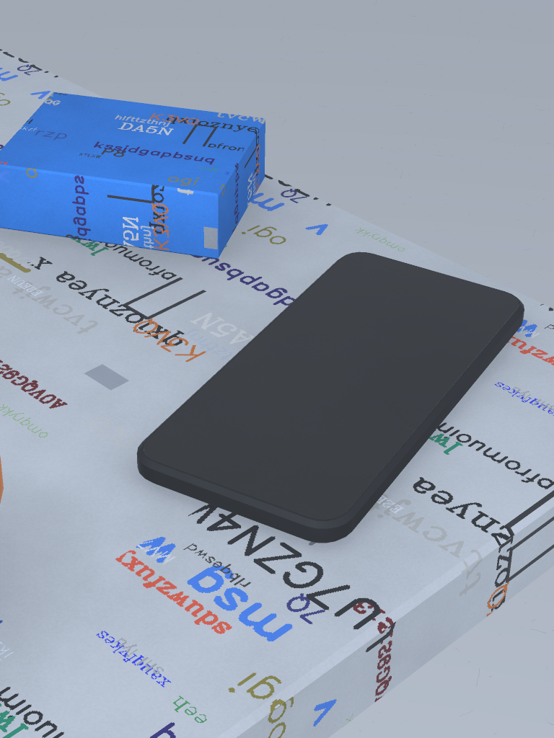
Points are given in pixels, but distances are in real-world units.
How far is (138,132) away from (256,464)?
191mm

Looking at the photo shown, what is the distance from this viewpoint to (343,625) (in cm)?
42.5

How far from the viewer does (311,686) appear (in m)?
0.411

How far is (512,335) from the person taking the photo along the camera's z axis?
1.779ft

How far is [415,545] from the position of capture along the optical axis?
453mm

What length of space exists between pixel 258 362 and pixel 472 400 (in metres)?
0.070

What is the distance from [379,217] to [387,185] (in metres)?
0.097

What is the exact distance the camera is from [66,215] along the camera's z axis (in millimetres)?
591

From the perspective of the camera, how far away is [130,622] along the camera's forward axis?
16.72 inches

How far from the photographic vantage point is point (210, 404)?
1.622 feet

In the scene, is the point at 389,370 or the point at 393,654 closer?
the point at 393,654

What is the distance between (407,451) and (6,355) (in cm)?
14.2

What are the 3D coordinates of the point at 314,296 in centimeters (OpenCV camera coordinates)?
(1.3, -2.5, 54.9)

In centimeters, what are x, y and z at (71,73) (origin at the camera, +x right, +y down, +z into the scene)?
(-33.4, -48.1, 259.7)

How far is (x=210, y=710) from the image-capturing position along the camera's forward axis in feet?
1.307

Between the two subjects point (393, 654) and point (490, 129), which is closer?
point (393, 654)

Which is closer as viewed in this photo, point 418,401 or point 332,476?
point 332,476
